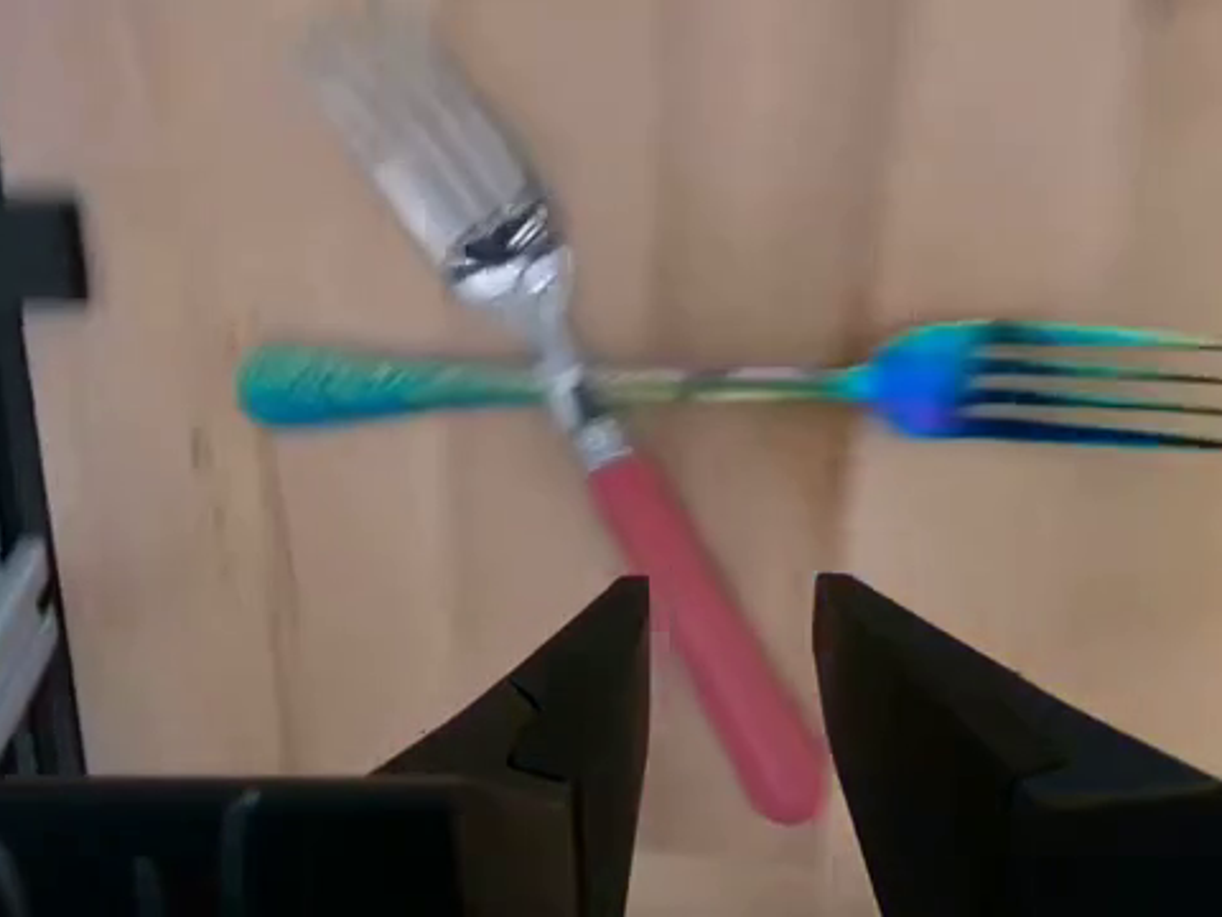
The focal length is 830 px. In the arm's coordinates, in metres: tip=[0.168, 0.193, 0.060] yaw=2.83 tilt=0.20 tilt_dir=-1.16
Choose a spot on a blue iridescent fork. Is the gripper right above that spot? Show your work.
Blue iridescent fork: at (950, 370)
Spot straight below the gripper: (756, 479)
Gap right in the picture ≈ 0.039 m
Gap up in the picture ≈ 0.024 m
Picture right, in the arm's axes = (cos(yaw), sin(yaw)) = (cos(2.83), sin(2.83)) = (-0.952, 0.307)
Picture up, in the arm's axes = (-sin(yaw), cos(yaw)) = (-0.307, -0.952)
Move = gap right × picture right + gap up × picture up = 0.039 × (-0.952, 0.307) + 0.024 × (-0.307, -0.952) = (-0.044, -0.011) m
Target = tip + move = (0.168, 0.193) + (-0.044, -0.011) = (0.124, 0.182) m
Distance to move = √((-0.044)² + (-0.011)²) = 0.045 m
Lined up (within 0.02 m)? 0.045 ≥ 0.02, so no
